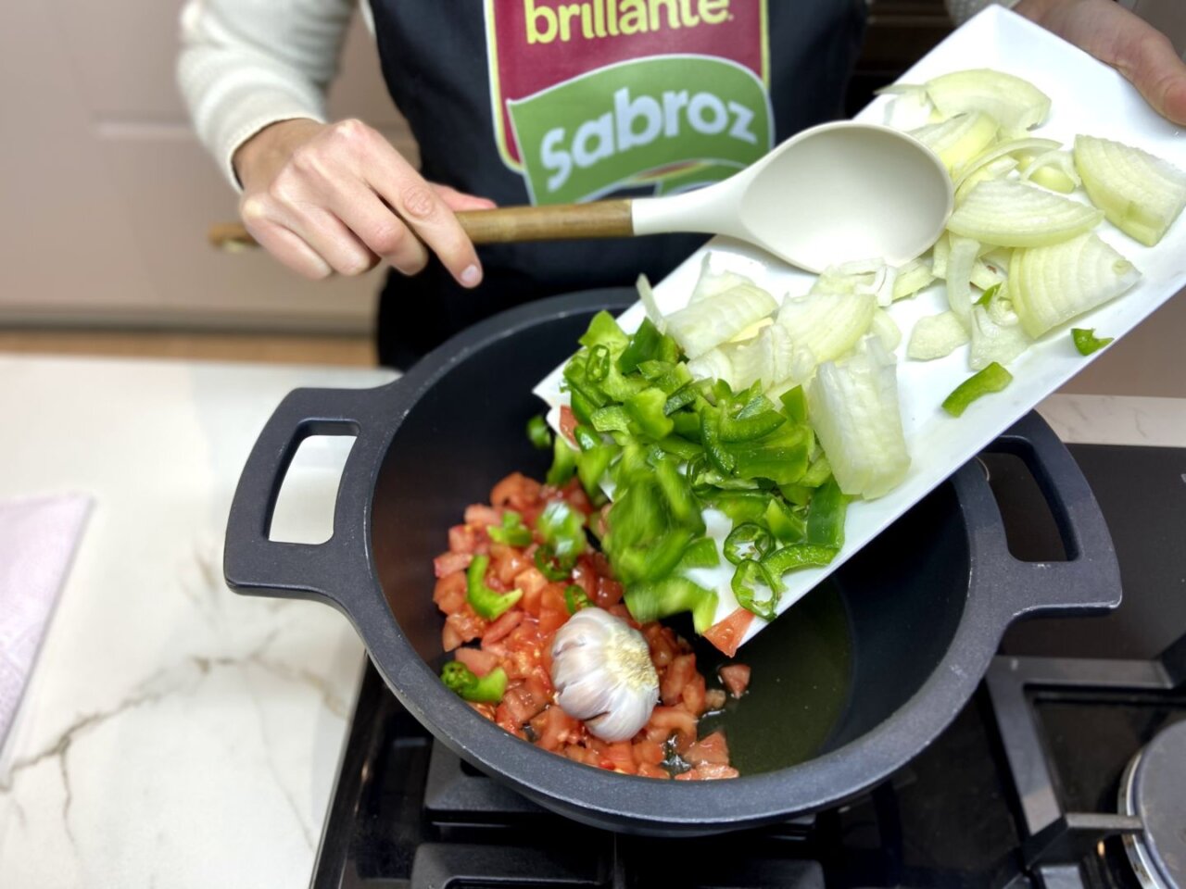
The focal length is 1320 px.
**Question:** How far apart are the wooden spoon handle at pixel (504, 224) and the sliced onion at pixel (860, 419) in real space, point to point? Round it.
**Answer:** Approximately 17 cm.

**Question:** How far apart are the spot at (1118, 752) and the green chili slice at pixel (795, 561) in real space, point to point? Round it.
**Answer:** Approximately 14 cm.

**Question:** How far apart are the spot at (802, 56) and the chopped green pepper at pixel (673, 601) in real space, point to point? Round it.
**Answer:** Approximately 28 cm.

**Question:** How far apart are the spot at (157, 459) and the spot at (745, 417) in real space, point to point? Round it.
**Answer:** Approximately 33 cm.

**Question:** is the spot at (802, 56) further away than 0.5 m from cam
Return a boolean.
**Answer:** true

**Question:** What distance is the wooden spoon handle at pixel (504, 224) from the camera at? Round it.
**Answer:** Depth: 55 cm.

